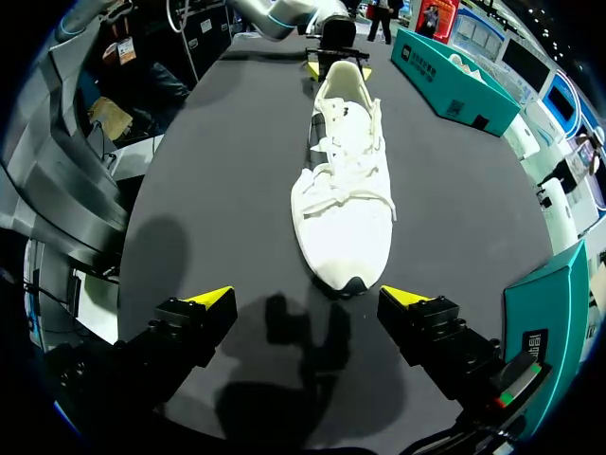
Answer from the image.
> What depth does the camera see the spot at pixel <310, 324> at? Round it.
roughly 19 cm
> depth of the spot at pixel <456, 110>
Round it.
roughly 33 cm
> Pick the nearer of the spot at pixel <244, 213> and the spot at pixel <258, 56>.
the spot at pixel <244, 213>
